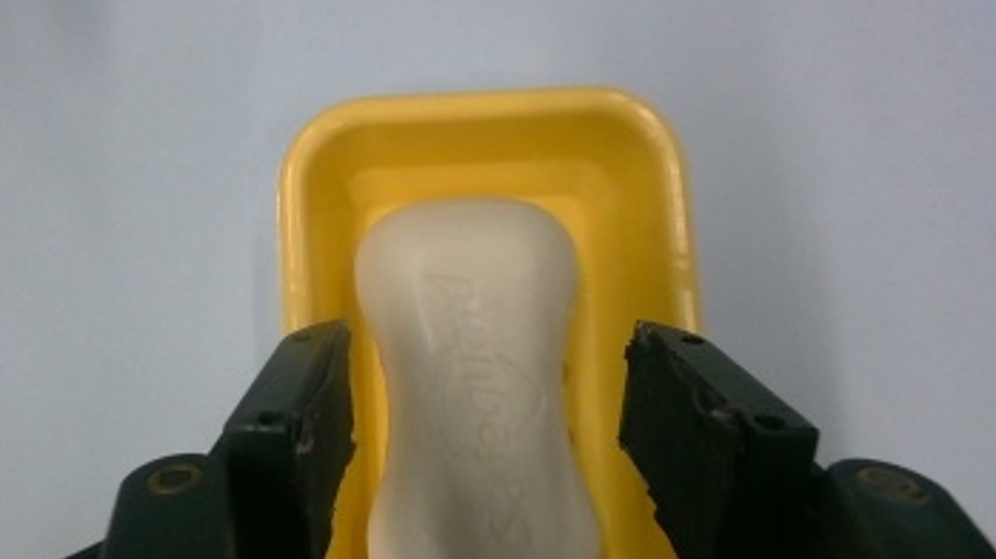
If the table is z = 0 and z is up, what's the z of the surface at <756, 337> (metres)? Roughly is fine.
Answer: It's 0.00 m up.
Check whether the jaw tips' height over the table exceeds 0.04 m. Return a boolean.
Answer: True
